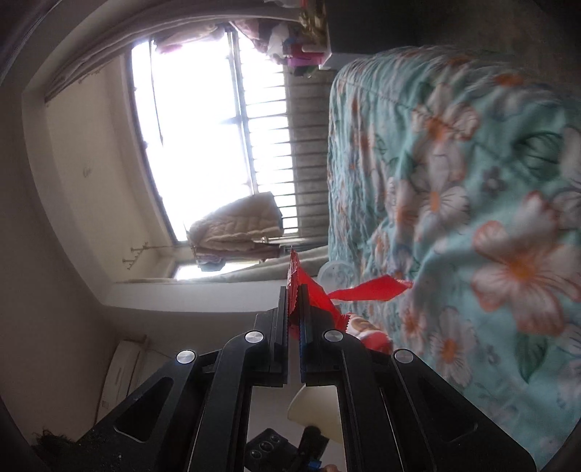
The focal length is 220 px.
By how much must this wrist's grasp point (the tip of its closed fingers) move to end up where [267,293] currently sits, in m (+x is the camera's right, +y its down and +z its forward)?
(-0.213, 0.363, 1.446)

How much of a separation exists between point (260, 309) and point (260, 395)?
77.0 centimetres

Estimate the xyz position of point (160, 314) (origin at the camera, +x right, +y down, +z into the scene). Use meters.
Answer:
(-1.058, 0.590, 1.418)

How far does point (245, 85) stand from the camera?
1.809m

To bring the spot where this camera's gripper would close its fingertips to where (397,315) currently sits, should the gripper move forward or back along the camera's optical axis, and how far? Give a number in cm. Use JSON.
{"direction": "forward", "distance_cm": 11.0}

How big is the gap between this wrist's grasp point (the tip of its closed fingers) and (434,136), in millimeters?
151

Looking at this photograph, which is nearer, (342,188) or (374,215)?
(374,215)

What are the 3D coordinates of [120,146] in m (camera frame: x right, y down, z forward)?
(-2.217, -1.151, 1.969)

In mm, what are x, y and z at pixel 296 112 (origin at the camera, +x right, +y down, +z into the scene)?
(-2, -1282, 2008)

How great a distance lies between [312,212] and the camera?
2.709 meters

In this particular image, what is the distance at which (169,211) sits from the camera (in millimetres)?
2698

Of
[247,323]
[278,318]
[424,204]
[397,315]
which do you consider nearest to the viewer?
[278,318]

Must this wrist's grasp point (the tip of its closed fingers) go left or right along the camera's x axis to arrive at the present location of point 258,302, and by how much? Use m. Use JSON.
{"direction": "left", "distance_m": 0.276}

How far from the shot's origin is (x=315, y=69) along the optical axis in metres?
1.191

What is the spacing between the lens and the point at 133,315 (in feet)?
4.746

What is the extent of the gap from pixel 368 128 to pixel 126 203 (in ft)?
9.835

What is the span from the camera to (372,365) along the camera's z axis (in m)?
0.060

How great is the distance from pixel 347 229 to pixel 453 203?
0.306 metres

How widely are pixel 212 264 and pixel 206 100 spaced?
1842 millimetres

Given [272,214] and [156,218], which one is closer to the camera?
[272,214]

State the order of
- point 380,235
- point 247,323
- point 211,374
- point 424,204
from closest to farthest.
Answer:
point 211,374 → point 424,204 → point 380,235 → point 247,323

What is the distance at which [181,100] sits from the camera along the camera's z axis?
6.230ft

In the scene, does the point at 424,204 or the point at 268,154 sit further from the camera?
the point at 268,154

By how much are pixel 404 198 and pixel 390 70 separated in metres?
0.152

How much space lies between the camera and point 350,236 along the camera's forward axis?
41.6 centimetres

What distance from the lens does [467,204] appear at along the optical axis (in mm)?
111

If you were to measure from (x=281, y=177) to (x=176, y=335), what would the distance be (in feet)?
6.358
